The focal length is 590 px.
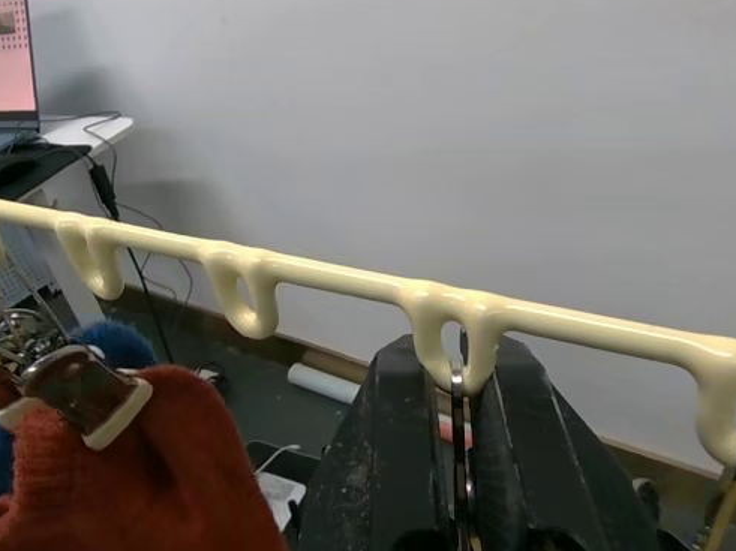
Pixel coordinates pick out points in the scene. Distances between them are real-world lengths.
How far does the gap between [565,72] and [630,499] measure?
2.224 ft

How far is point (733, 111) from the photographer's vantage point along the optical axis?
1.944 ft

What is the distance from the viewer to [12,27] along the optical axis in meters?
0.954

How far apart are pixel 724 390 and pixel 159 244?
0.299 feet

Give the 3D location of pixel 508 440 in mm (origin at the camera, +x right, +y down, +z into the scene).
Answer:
(16, 19, 68)

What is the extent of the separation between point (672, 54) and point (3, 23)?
0.978 metres

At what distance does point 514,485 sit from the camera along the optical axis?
63 millimetres

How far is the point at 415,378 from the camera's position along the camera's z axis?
7.9 centimetres

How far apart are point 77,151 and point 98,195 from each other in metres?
0.091

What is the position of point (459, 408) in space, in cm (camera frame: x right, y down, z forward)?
(1.2, 1.8, 7.9)

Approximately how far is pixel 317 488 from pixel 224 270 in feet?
0.146

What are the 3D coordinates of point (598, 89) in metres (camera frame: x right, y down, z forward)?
(0.258, -0.208, 0.651)

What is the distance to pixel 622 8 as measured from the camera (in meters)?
0.596

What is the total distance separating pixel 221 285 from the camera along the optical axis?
0.328 ft

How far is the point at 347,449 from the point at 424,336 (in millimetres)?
21

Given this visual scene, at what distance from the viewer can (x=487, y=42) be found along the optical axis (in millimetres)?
688

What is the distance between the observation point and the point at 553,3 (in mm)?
627

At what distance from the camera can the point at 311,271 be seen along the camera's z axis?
0.094 meters
